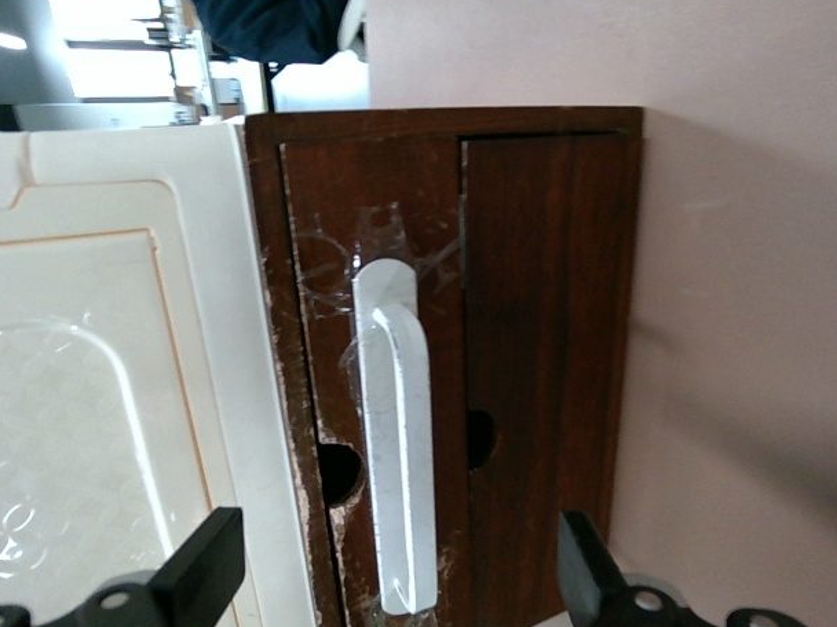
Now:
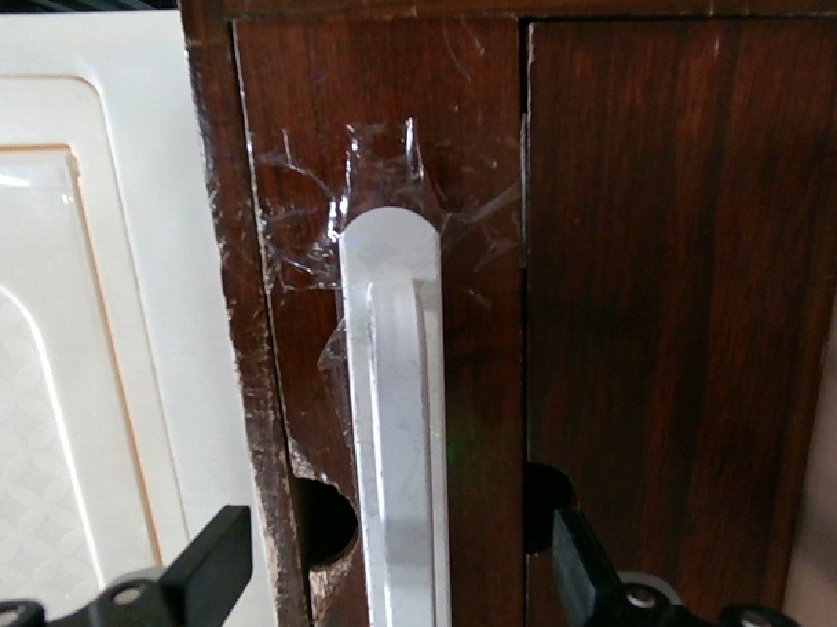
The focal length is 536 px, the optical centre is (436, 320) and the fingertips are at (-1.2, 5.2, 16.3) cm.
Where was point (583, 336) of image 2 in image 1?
[498, 326]
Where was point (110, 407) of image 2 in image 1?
[178, 417]
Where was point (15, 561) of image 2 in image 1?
[96, 547]
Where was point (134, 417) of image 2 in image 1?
[196, 421]
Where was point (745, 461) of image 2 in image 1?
[590, 390]
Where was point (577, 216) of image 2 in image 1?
[493, 254]
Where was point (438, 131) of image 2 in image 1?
[411, 208]
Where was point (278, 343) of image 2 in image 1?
[312, 353]
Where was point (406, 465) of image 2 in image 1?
[419, 420]
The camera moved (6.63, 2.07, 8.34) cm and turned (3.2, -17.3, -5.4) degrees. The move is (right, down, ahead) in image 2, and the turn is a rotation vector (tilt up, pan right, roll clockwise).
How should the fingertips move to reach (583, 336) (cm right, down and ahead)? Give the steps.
Match in image 1: (498, 326)
Lens distortion: small
With the camera's turn undone = (498, 326) rotated by (-3.2, 17.3, 5.4) degrees = (671, 372)
Shift in x = 671 - 583 = 88 px
Pixels from centre = 671 - 436 = 235 px
Depth = (focal length · move right - pixels from centre · move ahead) / shift = (536 · 6.63 - 235 · 8.34) / 88 = (3553.68 - 1959.9) / 88 = 1593.78 / 88 = 18.1 cm
Right of the camera = (x - centre x) · depth / focal length = (583 - 436) · 18.1 / 536 = 5.0 cm
Down from the camera = (y - centre y) · depth / focal length = (336 - 320) · 18.1 / 536 = 0.5 cm
Offset = (right, down, depth) - fingertips = (5.0, 0.5, 18.1) - (-1.2, 5.2, 16.3) = (6.2, -4.7, 1.8) cm
Between the fingers? no
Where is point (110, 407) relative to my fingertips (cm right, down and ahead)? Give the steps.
Match in image 1: (178, 417)
Lens distortion: small
With the camera's turn undone = (178, 417) rotated by (-3.2, 17.3, 5.4) degrees = (347, 422)
Shift in x = 347 - 110 = 237 px
Pixels from centre = 347 - 436 = -89 px
Depth = (focal length · move right - pixels from centre · move ahead) / shift = (536 · 6.63 - (-89) · 8.34) / 237 = (3553.68 - (-742.26)) / 237 = 4295.94 / 237 = 18.1 cm
Right of the camera = (x - centre x) · depth / focal length = (110 - 436) · 18.1 / 536 = -11.0 cm
Down from the camera = (y - centre y) · depth / focal length = (407 - 320) · 18.1 / 536 = 2.9 cm
Offset = (right, down, depth) - fingertips = (-11.0, 2.9, 18.1) - (-1.2, 5.2, 16.3) = (-9.8, -2.3, 1.8) cm
Between the fingers? no
